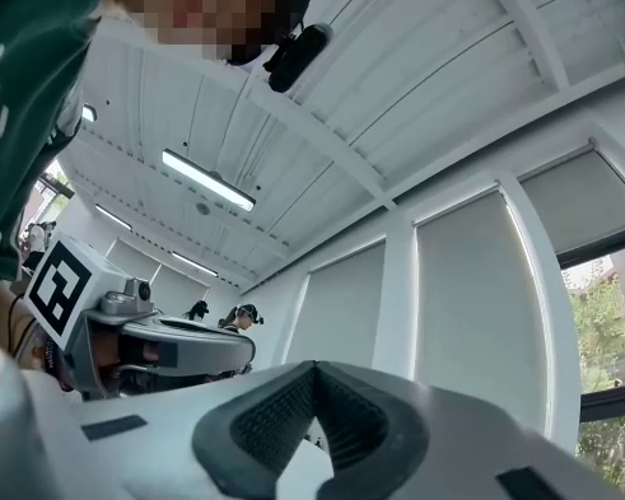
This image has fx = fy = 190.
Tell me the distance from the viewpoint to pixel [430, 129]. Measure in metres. 1.17 metres
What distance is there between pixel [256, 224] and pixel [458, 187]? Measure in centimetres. 237 centimetres
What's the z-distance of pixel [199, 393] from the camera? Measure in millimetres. 61 millimetres
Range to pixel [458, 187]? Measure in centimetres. 118 centimetres
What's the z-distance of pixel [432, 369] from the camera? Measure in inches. 34 inches
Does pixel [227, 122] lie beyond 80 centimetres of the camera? yes
